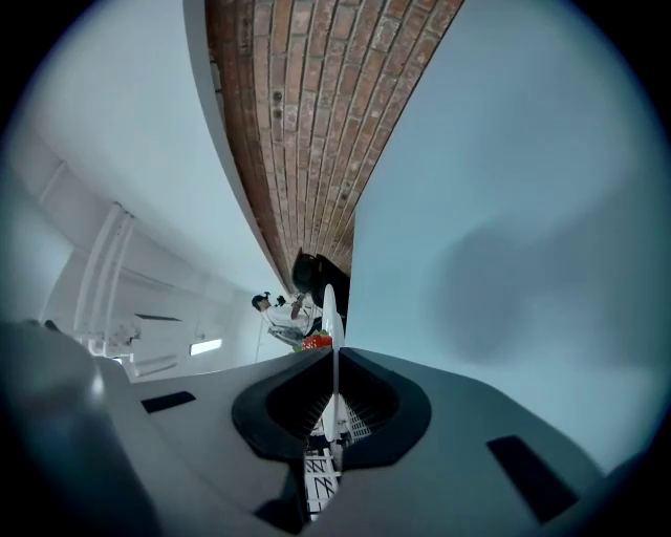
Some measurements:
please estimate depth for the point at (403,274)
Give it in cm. Roughly 32.7 cm from the viewpoint.
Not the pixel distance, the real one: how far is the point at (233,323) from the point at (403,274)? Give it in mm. I'd say 4612 mm.
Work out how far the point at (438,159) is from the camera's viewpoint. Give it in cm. The point at (438,159) sits about 23.7 cm away.
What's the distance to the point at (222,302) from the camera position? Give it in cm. 339.1 cm, roughly.
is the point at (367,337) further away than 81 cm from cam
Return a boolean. false
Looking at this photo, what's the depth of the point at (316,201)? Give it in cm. Maybe 89.7 cm.
